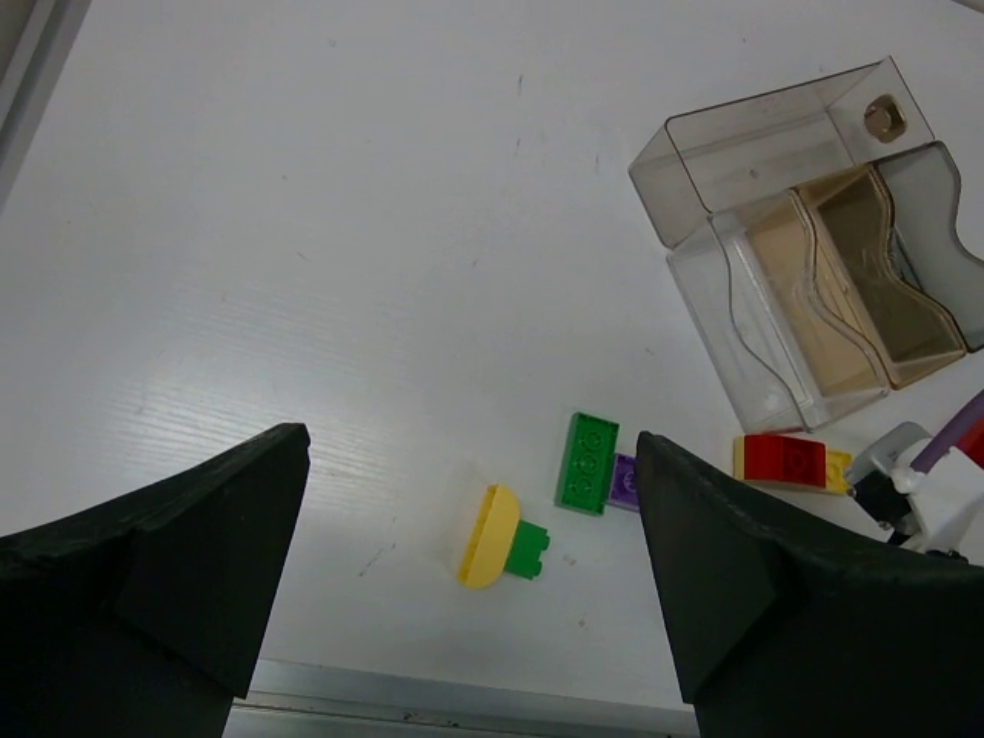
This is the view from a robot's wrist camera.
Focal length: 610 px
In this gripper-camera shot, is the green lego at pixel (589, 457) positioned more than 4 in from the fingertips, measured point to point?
Yes.
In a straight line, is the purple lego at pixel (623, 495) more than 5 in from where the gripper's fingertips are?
Yes.
